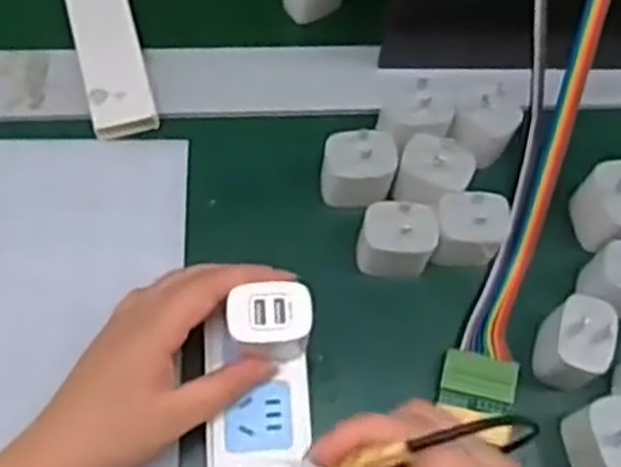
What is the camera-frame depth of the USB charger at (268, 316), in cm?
42.3
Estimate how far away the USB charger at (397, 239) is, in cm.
47.6
